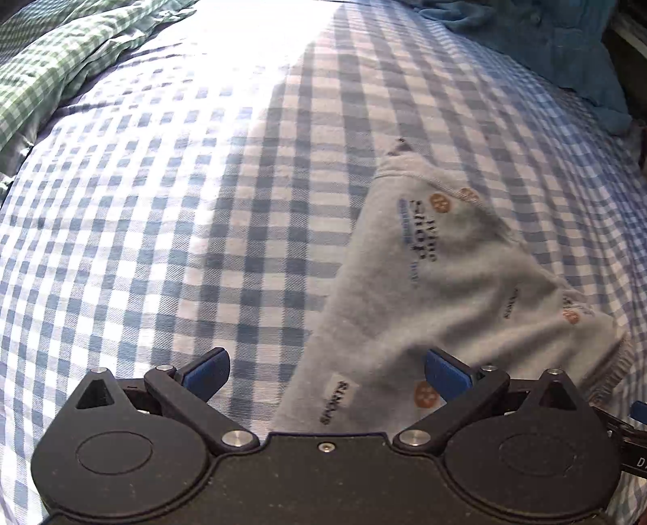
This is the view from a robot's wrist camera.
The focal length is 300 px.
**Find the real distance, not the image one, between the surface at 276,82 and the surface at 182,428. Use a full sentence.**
The surface at 182,428 lies at a distance from the surface at 276,82 of about 12.1 inches.

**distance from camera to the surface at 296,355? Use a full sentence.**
From the lens, the surface at 296,355 is about 6.1 inches away.

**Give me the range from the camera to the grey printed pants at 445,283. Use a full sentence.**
The grey printed pants at 445,283 appears at a camera distance of 6.0 inches.

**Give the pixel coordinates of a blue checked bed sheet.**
202,202

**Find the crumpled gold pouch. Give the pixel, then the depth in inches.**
I can't find the crumpled gold pouch in this picture.

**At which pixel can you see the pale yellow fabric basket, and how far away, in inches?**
No pale yellow fabric basket in view, so I can't say.

